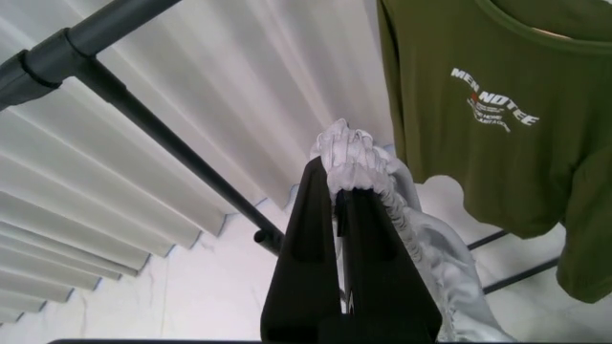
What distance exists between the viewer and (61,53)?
0.253 meters

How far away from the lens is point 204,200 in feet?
4.905

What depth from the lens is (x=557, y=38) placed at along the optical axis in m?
0.331

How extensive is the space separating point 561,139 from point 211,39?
85.3 centimetres

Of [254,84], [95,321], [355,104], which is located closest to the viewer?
[254,84]

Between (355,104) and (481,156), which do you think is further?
(355,104)

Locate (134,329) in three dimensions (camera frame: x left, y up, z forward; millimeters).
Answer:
(830, -766, 1503)

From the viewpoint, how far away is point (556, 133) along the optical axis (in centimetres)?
43.1

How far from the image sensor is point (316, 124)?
1.258 meters

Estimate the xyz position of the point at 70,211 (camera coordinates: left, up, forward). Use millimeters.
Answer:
(961, -158, 1262)

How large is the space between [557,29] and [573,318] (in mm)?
946

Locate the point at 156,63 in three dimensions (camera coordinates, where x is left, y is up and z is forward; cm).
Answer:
(42.7, 31.8, 89.2)

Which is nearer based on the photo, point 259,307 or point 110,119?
point 110,119

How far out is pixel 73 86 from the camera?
929 mm

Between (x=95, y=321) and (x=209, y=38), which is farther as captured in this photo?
(x=95, y=321)

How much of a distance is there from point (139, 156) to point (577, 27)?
1.272 meters

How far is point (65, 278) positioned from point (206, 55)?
1.516 m

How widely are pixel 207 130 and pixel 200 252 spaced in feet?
2.545

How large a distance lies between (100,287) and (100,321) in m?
0.212

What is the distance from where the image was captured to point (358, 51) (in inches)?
40.89

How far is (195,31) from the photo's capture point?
869 millimetres

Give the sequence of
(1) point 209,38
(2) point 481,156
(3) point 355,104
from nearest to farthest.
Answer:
(2) point 481,156 < (1) point 209,38 < (3) point 355,104

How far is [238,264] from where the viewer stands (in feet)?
4.819
